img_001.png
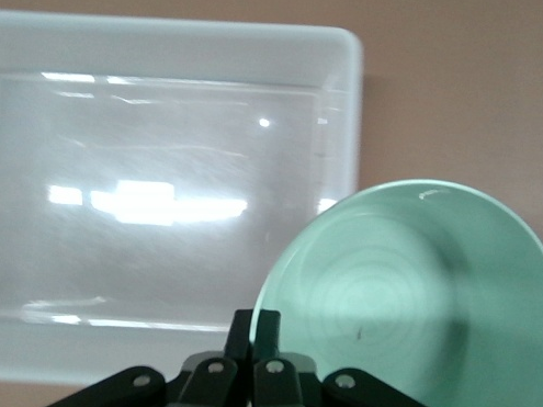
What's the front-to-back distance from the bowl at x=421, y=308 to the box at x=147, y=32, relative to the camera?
around 3.4 in
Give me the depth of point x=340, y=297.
around 7.6 in
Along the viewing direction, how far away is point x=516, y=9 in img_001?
around 14.8 in
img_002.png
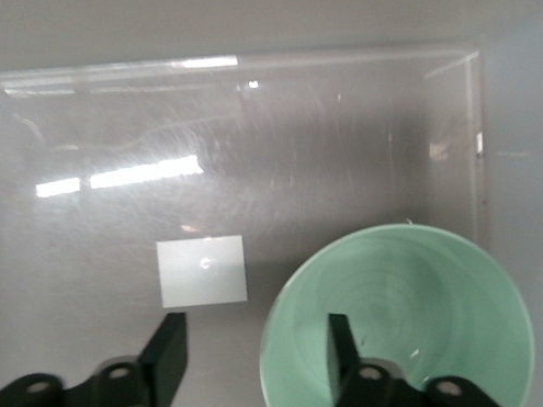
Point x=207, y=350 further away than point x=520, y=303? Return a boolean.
true
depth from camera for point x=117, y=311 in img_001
around 14.6 in
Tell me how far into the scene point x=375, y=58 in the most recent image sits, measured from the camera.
around 8.6 in
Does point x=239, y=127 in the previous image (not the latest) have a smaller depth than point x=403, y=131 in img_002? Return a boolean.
false
